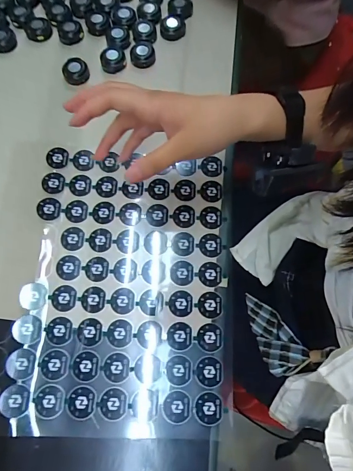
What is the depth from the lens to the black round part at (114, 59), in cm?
37.4
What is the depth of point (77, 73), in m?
0.365
